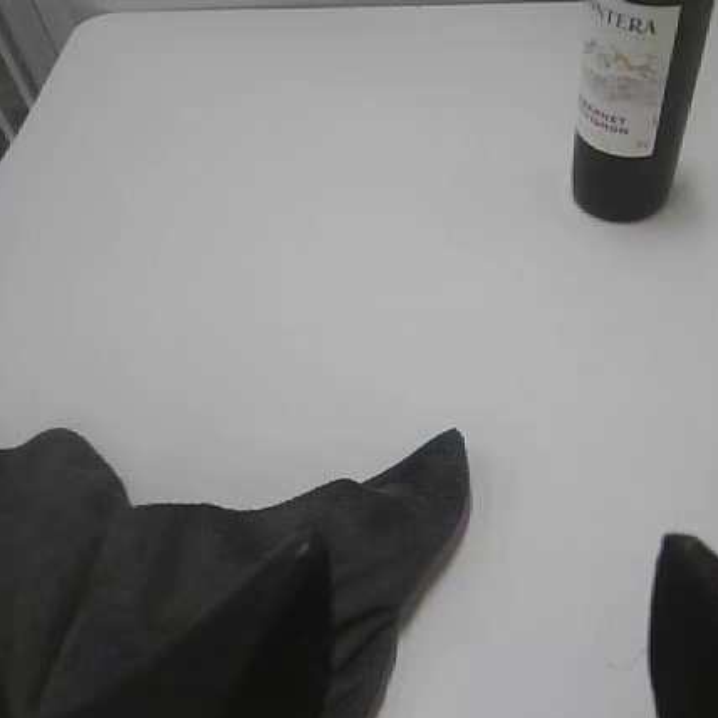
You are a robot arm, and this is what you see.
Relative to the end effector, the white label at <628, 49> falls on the right.
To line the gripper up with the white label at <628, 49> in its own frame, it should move 65 millimetres to the right and 81 millimetres up.
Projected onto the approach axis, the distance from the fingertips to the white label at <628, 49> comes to 297 millimetres.
